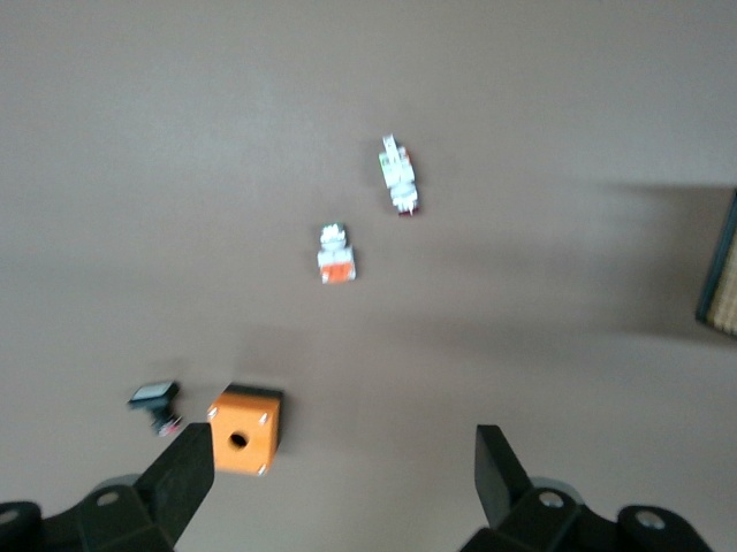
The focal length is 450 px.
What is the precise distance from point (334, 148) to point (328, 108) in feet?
0.141

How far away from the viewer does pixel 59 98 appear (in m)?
0.495

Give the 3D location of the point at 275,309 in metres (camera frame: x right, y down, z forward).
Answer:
(-0.115, 0.035, 0.533)

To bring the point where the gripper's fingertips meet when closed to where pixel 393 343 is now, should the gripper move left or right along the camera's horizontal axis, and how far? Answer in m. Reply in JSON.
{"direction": "right", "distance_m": 0.036}

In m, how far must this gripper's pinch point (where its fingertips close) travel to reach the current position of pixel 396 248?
0.365

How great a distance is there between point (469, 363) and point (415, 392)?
0.075m

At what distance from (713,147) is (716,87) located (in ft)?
0.199

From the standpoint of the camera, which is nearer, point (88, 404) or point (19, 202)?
point (19, 202)

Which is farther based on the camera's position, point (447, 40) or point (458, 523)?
point (458, 523)

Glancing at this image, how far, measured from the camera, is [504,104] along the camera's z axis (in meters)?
0.479

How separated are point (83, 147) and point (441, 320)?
0.458 metres

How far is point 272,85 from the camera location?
484 millimetres

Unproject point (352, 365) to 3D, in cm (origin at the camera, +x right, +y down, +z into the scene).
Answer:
(-2.3, 10.2, 54.3)

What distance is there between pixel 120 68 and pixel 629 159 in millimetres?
567

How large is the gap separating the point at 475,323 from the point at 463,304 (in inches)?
1.09

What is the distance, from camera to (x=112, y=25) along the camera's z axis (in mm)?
478

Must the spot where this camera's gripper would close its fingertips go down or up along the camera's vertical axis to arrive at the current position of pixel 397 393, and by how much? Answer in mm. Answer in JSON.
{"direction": "down", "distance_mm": 77}

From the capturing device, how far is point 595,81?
47.0cm

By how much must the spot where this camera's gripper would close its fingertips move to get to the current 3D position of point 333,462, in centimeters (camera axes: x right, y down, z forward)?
(-3.9, 17.1, 40.6)

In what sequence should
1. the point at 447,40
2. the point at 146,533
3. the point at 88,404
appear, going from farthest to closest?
the point at 88,404 → the point at 447,40 → the point at 146,533

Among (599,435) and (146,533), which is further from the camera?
(599,435)

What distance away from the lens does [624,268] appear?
0.507m

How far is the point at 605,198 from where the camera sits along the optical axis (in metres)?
0.493

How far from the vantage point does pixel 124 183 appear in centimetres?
51.1

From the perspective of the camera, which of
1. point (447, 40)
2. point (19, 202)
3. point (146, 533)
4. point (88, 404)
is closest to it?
point (146, 533)

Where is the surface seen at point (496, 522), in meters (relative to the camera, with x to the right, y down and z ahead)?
(0.033, 0.064, 0.117)

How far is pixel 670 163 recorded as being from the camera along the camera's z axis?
0.483 m
